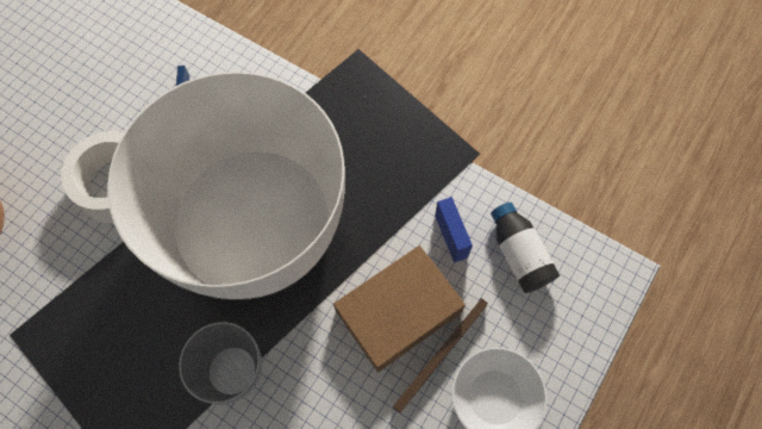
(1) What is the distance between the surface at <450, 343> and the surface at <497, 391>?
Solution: ~0.075 m
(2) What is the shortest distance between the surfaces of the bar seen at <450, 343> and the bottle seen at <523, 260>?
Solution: ~0.043 m
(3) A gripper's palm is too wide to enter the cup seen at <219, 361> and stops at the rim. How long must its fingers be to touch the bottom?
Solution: ~0.063 m
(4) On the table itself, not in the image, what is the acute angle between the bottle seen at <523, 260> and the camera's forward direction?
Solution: ~22 degrees
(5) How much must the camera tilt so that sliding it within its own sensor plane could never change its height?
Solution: ~21 degrees
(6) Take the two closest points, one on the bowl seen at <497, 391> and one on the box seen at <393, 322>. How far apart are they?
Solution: ~0.047 m
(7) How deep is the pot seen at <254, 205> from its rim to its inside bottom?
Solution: ~0.140 m
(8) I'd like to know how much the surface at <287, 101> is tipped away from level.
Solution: ~85 degrees
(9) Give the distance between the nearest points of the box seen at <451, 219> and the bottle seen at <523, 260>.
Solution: ~0.036 m
